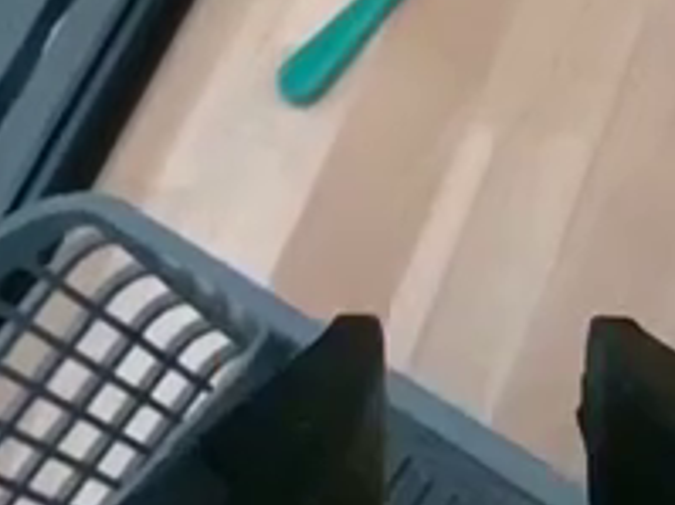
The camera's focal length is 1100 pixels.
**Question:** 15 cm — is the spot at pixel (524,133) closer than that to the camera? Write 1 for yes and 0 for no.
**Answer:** 0

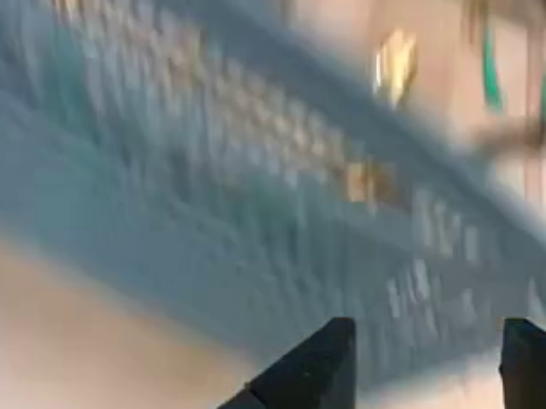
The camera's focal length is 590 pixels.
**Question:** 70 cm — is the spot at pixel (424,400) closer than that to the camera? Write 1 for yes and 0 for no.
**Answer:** 1

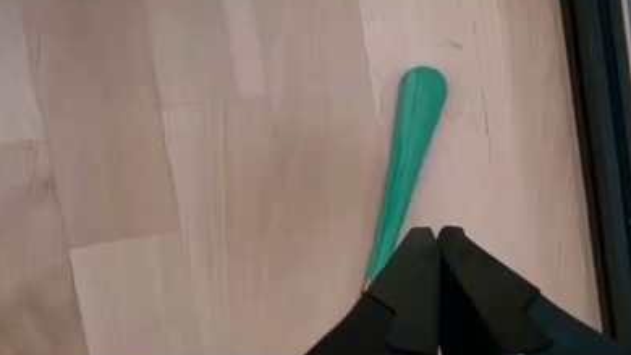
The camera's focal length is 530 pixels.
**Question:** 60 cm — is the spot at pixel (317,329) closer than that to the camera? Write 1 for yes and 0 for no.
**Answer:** 1

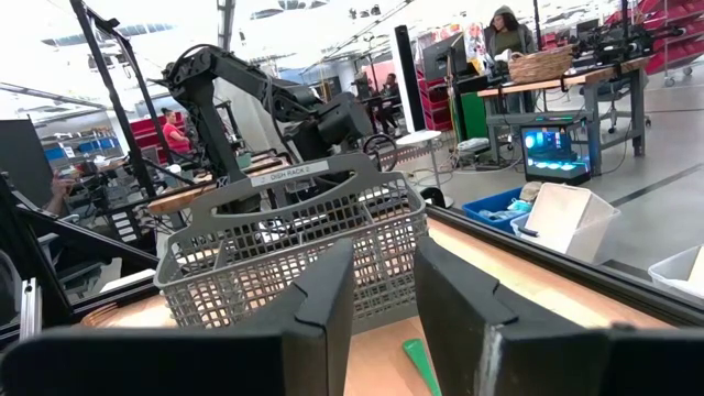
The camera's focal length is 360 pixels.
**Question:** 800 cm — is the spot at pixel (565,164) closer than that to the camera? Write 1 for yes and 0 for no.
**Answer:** 1

